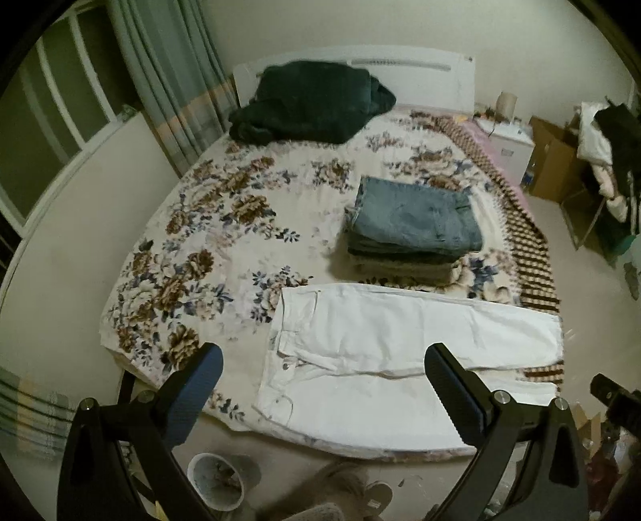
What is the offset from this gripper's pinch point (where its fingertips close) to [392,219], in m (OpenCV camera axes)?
(0.159, -0.153, 0.406)

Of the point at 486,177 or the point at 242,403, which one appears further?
the point at 486,177

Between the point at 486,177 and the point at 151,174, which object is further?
the point at 151,174

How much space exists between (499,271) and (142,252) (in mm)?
1354

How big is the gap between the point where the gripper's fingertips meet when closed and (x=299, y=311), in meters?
0.514

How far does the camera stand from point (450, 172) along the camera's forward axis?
34.16 inches

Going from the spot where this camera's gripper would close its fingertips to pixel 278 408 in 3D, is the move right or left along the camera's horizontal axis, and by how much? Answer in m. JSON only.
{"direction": "left", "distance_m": 0.107}

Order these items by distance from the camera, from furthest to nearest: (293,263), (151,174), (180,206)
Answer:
(151,174)
(180,206)
(293,263)

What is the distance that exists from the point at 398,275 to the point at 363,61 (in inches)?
59.94

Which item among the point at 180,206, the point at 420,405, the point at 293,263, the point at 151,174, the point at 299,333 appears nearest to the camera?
the point at 420,405

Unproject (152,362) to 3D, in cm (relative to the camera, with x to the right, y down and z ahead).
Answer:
(-55.2, 29.5, 61.6)

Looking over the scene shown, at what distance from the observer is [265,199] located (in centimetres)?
90.6

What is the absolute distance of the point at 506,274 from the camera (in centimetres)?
58.1

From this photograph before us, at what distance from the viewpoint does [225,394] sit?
21.82 inches

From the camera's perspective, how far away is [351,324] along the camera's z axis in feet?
1.975

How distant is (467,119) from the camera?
46.88 inches

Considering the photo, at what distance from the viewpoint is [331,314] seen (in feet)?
2.044

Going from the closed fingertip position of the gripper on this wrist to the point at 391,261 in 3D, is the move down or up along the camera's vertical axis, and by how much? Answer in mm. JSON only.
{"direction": "up", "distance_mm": 60}

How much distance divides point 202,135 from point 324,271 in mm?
1438

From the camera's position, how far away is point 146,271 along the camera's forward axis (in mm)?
809

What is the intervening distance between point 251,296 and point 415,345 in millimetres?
464

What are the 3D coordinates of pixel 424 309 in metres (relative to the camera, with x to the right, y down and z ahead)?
(0.260, 0.097, 0.585)

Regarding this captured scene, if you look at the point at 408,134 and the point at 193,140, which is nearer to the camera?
the point at 408,134

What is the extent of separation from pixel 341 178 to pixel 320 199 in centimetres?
14.7

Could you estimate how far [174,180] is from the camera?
134.4 cm

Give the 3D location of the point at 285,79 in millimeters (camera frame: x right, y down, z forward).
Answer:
(-210, -1085, 1073)

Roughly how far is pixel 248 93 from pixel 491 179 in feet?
5.899
